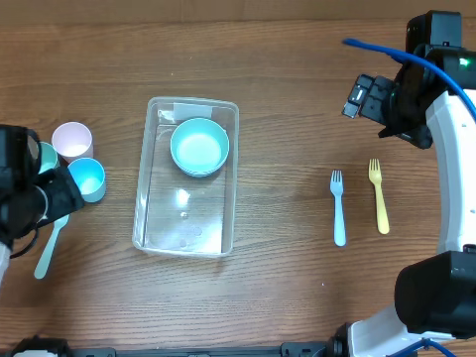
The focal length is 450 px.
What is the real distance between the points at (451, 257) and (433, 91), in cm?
19.6
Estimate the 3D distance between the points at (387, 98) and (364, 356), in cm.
37.1
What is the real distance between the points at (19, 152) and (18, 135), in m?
0.020
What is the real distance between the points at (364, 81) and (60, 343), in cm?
61.6
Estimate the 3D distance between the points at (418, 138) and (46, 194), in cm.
54.5
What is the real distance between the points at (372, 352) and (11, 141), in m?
0.550
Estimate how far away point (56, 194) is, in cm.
62.8
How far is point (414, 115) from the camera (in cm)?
60.3
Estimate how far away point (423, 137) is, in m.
0.670
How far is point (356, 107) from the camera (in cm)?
70.6
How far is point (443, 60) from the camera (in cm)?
49.6
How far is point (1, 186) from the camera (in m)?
0.466
